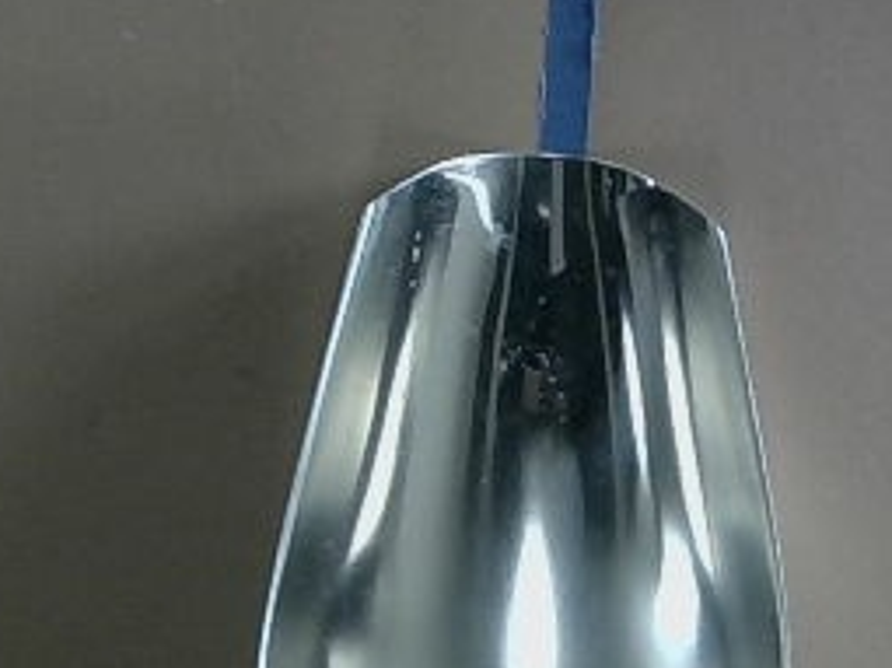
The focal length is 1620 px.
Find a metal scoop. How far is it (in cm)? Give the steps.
Position in the image: (519, 645)
Endpoints: (264, 640), (785, 640)
Size in the image = 785 − 264 = 521 px
Actual size ≈ 9.9 cm
Distance from the camera = focal length × actual size ÷ size in the image = 1620 × 9.9 ÷ 521 = 30.8 cm
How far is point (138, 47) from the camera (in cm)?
32.5
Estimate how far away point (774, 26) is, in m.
0.325
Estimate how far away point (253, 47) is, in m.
0.325
